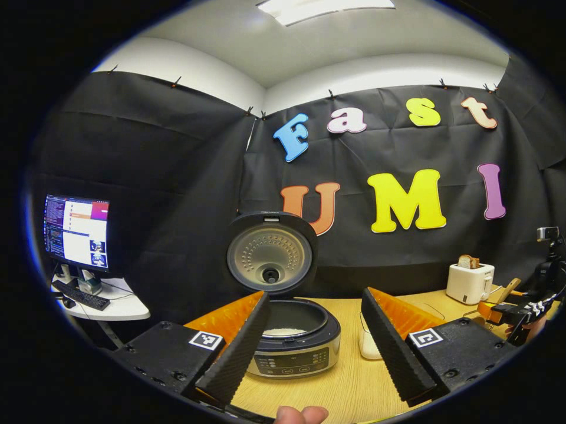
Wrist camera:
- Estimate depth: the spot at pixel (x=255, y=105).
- 162 cm
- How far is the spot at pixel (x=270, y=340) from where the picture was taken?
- 23 cm
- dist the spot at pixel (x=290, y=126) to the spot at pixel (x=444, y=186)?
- 93 cm
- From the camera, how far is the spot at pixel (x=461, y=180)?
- 49 cm
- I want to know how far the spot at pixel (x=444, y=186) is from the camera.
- 54 cm
